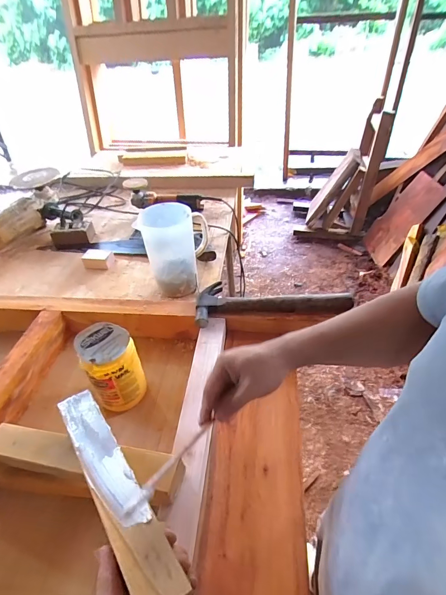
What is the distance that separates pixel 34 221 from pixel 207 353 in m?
0.851

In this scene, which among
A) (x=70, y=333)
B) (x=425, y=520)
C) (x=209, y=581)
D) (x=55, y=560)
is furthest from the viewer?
(x=70, y=333)

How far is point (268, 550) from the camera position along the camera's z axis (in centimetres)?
45.8

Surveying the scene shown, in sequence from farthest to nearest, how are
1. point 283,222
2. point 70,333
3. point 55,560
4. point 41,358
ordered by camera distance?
point 283,222
point 70,333
point 41,358
point 55,560

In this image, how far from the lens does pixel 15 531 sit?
1.665 feet

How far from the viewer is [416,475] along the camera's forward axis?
9.52 inches

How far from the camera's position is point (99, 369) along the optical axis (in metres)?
0.575

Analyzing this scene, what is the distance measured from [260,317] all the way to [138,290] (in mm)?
382

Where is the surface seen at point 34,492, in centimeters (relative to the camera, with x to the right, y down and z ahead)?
(-30.0, 31.0, 54.6)

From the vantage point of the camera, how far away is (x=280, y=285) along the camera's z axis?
2215 mm

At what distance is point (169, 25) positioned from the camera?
181.9 cm

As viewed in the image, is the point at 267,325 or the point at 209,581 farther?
the point at 267,325

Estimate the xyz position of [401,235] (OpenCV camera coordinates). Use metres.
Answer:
(1.148, -0.400, 2.198)

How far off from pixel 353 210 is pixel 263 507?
248.6cm

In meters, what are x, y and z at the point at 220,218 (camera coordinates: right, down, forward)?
(-0.009, -0.283, 1.223)

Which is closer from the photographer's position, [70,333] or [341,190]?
[70,333]

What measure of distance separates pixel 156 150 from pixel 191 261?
0.978m

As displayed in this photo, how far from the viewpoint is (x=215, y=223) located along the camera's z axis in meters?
1.171

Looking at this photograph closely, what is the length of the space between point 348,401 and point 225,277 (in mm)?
1169

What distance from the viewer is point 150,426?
2.083 feet

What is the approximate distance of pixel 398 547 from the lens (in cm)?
23.6

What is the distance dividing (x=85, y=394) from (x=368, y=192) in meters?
2.558

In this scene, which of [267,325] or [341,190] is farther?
[341,190]
